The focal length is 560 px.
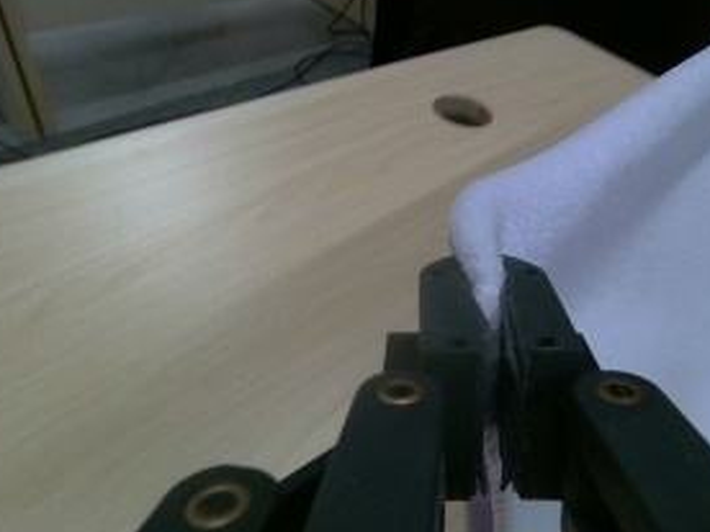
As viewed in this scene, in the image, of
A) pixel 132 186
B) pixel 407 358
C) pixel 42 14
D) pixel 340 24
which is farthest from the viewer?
pixel 340 24

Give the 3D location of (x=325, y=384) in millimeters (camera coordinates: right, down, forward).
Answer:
(-13, 54, 257)

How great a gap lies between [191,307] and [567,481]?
232 millimetres

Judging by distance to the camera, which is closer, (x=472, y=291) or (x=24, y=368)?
(x=472, y=291)

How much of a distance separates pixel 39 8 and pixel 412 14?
817mm

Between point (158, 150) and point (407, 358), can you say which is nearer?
point (407, 358)

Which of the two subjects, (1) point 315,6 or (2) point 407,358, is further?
(1) point 315,6

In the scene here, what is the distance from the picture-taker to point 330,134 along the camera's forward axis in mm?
401

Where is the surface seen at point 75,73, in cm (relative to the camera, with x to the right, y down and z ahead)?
(-74.1, -51.9, 159.9)

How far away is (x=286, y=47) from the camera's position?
189.4 cm

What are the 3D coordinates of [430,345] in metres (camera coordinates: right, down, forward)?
(0.011, 0.011, 0.079)

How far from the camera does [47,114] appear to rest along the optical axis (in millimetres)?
1389

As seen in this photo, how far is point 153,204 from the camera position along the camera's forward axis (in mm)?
331

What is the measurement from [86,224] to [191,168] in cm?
7.2

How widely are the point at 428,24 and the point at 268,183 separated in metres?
1.214

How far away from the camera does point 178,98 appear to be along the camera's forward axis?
62.46 inches

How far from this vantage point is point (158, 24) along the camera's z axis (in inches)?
73.14

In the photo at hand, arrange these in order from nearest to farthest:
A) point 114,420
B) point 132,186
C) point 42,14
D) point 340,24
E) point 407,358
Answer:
point 407,358 < point 114,420 < point 132,186 < point 42,14 < point 340,24

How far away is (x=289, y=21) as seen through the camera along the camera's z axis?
2.015 metres

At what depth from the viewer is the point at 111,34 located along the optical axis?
69.70 inches

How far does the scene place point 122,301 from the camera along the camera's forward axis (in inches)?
11.02

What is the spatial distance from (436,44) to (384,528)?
60.20 inches

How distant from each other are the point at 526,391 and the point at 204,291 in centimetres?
23.4
